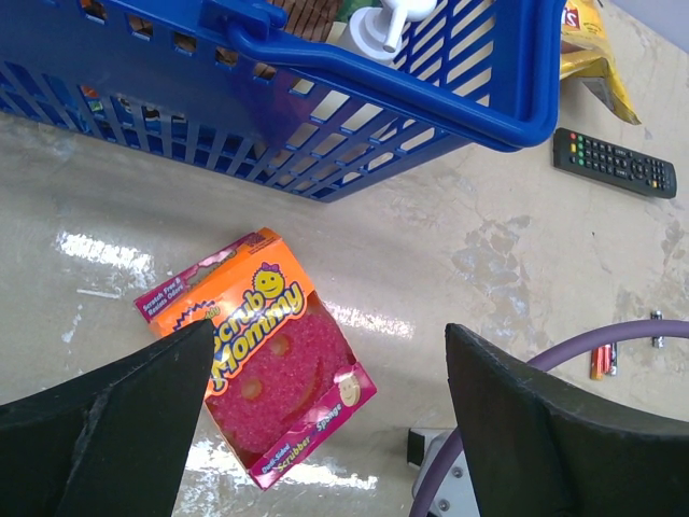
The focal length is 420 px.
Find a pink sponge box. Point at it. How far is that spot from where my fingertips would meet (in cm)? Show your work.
Where the fingertips would meet: at (328, 331), depth ≈ 14.8 cm
Pink sponge box: at (287, 381), depth ≈ 28.4 cm
Ahead = object depth - fingertip depth = 28.4 - 14.8 = 13.6 cm
Right of the fingertips ≈ -3.5 cm
Down from the fingertips ≈ 5.7 cm
Total distance = sqrt(ahead^2 + right^2 + down^2) = sqrt(13.6^2 + (-3.5)^2 + 5.7^2) = 15.2 cm
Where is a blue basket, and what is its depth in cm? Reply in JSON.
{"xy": [152, 75], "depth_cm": 19.4}
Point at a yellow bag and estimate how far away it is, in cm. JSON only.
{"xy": [587, 59], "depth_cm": 39.6}
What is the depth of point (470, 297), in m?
0.403
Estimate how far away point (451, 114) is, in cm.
16.3
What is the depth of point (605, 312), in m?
0.470
